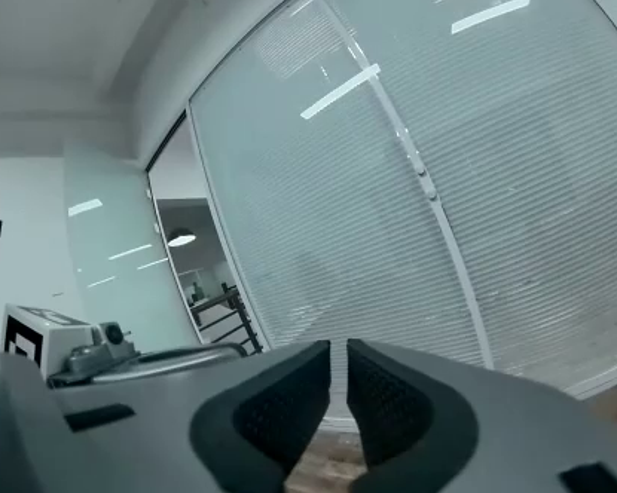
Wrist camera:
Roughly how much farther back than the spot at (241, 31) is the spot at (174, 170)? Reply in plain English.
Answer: The distance from the camera to the spot at (174, 170) minus the distance to the spot at (241, 31) comes out to 1.146 m.
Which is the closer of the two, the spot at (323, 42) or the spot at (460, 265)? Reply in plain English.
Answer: Of the spot at (460, 265) and the spot at (323, 42), the one nearer the lens is the spot at (460, 265).
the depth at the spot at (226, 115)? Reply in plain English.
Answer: The spot at (226, 115) appears at a camera distance of 1.230 m.
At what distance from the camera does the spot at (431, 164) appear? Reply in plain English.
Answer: In this image, the depth of the spot at (431, 164) is roughly 0.710 m.
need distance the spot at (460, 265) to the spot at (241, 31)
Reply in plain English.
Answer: The spot at (460, 265) and the spot at (241, 31) are 1.746 m apart.
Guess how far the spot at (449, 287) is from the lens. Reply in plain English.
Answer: Seen from the camera, the spot at (449, 287) lies at a depth of 0.748 m.
